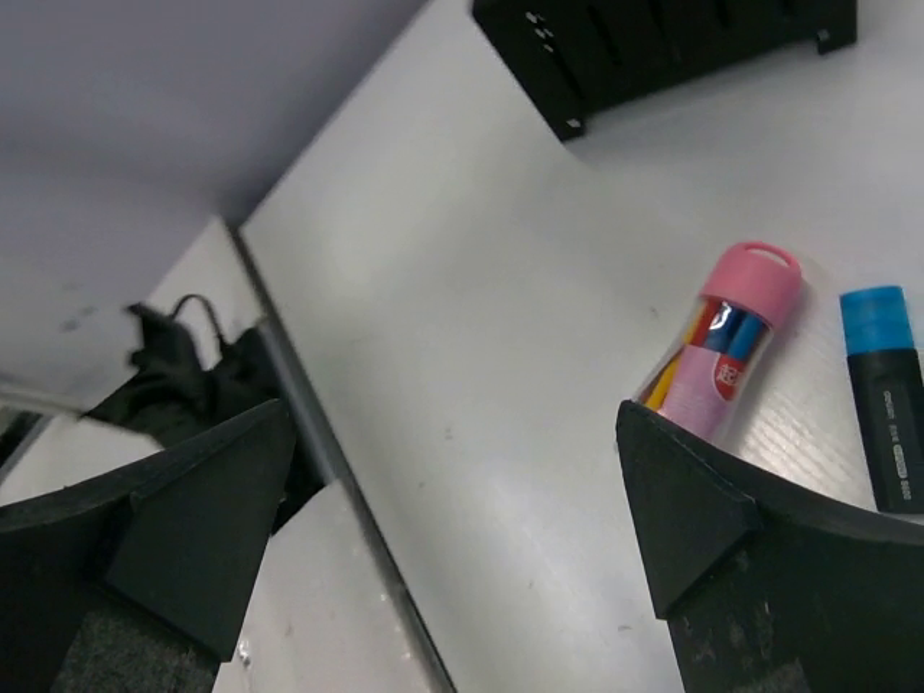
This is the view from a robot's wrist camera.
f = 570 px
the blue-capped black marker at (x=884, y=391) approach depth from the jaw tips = 66 mm
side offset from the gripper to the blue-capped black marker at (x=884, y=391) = 191 mm right
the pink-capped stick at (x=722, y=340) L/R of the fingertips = Right
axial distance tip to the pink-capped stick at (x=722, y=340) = 100 mm
